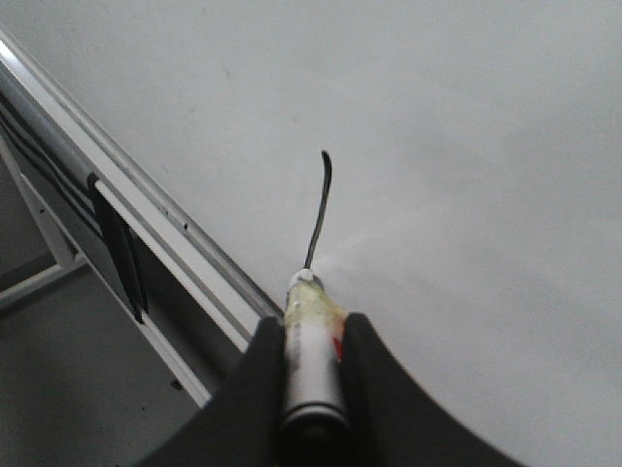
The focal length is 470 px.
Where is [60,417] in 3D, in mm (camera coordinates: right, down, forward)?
(-533, 407, 1007)

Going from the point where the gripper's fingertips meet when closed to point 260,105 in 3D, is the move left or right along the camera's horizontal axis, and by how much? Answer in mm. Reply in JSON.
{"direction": "left", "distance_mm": 21}

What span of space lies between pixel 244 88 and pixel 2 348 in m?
1.192

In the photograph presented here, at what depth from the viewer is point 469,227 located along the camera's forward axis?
13.4 cm

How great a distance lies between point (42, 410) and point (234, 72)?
3.583 feet

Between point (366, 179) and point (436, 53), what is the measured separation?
0.165ft

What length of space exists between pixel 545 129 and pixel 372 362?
6.3cm

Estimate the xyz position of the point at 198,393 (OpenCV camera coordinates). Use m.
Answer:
(-0.150, 0.220, 0.620)

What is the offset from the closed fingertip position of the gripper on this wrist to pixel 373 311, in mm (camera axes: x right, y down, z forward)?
(23, 4, 76)

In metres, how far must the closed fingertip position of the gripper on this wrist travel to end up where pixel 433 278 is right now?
0.056

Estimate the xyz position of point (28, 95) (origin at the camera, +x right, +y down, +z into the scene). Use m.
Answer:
(-0.275, -0.123, 0.461)

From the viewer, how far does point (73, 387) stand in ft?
3.462

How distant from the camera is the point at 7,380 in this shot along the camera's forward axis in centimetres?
104.7

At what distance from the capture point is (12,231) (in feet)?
3.320

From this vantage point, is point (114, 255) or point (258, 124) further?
point (114, 255)

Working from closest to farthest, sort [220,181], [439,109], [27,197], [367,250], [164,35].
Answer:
[439,109] → [367,250] → [164,35] → [220,181] → [27,197]

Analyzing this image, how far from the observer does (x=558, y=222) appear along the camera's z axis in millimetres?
113

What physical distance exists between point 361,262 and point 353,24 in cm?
8.6

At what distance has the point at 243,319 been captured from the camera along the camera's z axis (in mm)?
314

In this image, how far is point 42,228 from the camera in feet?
3.421

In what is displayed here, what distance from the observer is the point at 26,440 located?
3.167 ft

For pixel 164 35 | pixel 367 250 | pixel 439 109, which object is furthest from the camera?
pixel 164 35

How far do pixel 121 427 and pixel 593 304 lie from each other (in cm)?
108.7

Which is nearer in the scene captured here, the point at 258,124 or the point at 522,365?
the point at 522,365

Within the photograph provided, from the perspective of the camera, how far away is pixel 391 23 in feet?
0.397

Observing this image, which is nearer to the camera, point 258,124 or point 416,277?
point 416,277

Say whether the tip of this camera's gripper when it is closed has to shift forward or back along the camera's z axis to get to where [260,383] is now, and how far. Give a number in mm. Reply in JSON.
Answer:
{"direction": "back", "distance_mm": 35}
